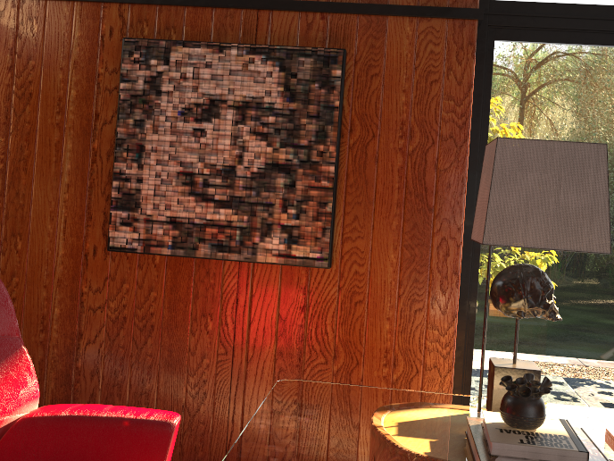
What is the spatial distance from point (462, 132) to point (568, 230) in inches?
47.5

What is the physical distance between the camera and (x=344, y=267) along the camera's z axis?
318 cm

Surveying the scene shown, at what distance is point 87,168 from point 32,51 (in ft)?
1.79

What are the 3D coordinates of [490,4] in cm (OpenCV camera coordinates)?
(74, -91, 314)

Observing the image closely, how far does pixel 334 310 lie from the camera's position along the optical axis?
319cm

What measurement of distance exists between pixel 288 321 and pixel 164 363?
54 centimetres

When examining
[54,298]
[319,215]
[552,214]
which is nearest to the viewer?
[552,214]

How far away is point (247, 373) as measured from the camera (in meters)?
3.24

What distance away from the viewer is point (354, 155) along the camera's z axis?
316 centimetres

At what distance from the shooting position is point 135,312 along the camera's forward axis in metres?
3.28

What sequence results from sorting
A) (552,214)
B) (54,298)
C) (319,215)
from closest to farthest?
(552,214) → (319,215) → (54,298)

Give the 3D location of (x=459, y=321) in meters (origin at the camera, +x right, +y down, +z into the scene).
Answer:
(0.61, 0.36, 3.19)

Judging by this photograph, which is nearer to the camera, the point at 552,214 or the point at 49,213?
the point at 552,214

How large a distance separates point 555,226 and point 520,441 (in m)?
0.57

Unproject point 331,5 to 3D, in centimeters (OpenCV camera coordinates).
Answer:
(10, -90, 313)

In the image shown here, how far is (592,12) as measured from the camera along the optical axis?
3092mm

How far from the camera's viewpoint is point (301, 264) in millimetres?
3130

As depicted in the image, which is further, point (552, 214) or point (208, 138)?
point (208, 138)

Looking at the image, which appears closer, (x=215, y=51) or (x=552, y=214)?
(x=552, y=214)

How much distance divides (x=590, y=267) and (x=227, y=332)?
1.48m

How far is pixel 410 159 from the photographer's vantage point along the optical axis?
3133mm

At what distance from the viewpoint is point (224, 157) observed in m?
3.16

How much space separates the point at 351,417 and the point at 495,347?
1348mm
